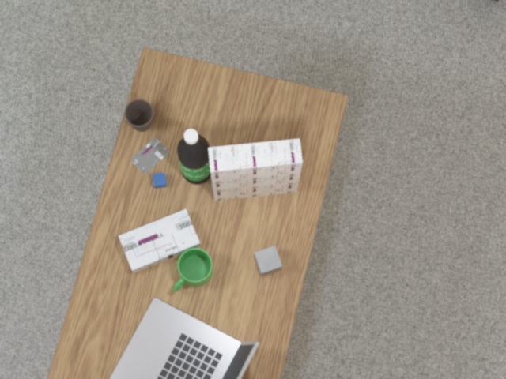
1. Let me know the depth of the card near (149, 155).
(A) 18.3 feet
(B) 8.8 feet
B
2. what depth is the box near (255, 169) at
(A) 14.9 feet
(B) 4.2 feet
(C) 7.9 feet
(D) 28.0 feet
C
3. From the camera, how far is the cup near (139, 114)?
(A) 14.8 feet
(B) 8.9 feet
B
4. Distance of point (236, 107) from the lens?
(A) 16.8 feet
(B) 2.5 feet
(C) 8.9 feet
(D) 4.8 feet
C
